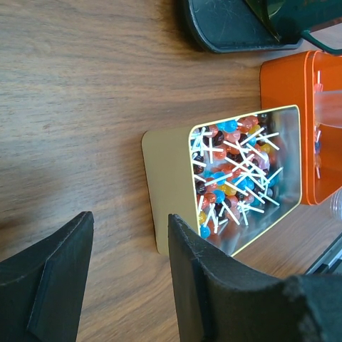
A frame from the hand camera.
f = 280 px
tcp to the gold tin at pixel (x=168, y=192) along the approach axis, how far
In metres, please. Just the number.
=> 0.05
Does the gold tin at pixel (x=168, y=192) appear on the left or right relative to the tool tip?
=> right
